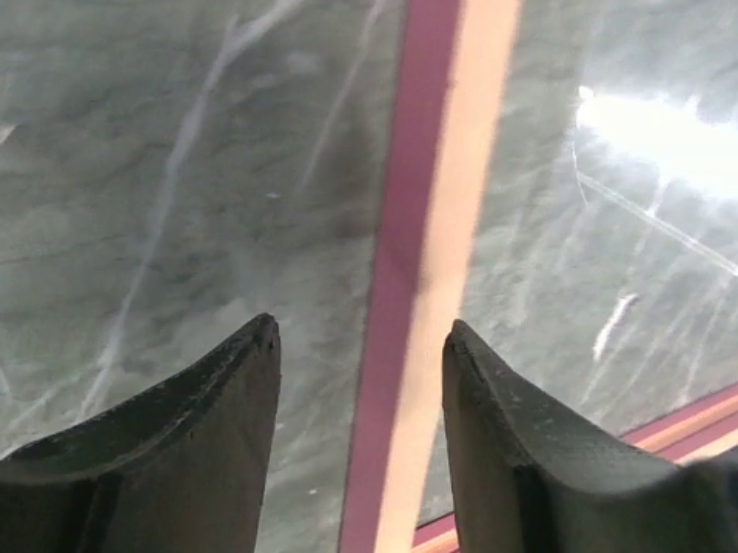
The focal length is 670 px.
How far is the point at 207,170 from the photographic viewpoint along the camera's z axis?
0.14 meters

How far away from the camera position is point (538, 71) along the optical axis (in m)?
0.17

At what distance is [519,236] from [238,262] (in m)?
0.09

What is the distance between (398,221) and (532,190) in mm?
54

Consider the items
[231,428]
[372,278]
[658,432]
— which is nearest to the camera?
[231,428]

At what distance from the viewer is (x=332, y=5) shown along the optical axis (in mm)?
137

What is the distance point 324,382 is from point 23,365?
3.13 inches

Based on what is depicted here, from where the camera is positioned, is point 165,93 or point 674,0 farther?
point 674,0

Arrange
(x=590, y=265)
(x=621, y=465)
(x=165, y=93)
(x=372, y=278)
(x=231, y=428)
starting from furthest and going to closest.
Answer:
(x=590, y=265)
(x=372, y=278)
(x=165, y=93)
(x=231, y=428)
(x=621, y=465)

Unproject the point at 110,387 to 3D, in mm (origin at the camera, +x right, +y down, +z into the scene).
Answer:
(-60, 26, 157)

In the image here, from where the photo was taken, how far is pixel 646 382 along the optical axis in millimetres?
302

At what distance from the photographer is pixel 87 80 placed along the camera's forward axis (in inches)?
4.77

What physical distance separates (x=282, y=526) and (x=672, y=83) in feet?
0.62

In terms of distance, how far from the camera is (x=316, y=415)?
19.8 cm

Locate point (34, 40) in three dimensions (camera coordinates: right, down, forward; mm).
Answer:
(-57, -41, 114)

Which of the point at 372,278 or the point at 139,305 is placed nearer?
the point at 139,305

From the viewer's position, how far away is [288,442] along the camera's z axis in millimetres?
198

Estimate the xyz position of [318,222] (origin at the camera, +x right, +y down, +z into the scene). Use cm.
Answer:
(-1.2, -1.3, 16.3)

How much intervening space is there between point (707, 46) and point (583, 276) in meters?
0.09

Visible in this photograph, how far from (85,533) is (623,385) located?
0.27 metres

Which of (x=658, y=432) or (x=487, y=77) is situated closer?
(x=487, y=77)

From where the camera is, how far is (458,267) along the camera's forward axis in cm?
16.6

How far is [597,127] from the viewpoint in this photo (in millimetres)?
198
